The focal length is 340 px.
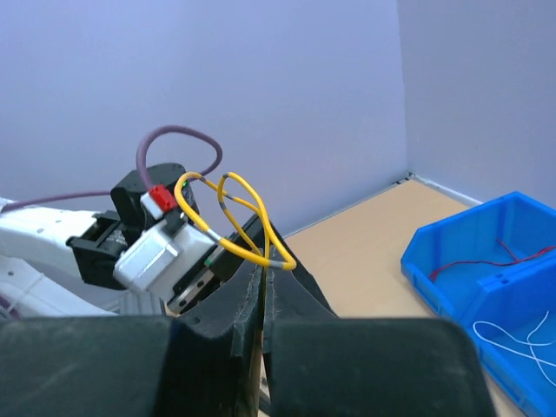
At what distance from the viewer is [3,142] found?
59.8 centimetres

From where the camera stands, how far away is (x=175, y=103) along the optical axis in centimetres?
68.2

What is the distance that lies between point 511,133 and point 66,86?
829 mm

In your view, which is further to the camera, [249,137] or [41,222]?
[249,137]

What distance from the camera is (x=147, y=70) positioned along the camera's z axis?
0.64 metres

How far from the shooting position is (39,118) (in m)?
0.60

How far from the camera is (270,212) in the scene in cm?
87.2

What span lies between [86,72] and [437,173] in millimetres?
821

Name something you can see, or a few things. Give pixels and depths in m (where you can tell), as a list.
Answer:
- blue bin [433,269]: 0.633 m
- yellow cable [219,240]

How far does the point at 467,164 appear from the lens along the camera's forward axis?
787 millimetres

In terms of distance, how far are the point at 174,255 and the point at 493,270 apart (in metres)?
0.60

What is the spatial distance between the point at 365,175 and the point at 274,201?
272 mm

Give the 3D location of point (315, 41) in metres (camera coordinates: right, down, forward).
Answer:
(0.078, -0.368, 0.741)

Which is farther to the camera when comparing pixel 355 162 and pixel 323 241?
pixel 355 162

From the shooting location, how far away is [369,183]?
3.155 feet

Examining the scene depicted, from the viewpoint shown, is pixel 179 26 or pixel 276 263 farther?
pixel 179 26

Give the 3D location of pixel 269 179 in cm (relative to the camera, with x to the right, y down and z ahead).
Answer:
(-2.4, -7.6, 83.3)

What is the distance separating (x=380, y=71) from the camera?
0.83 m
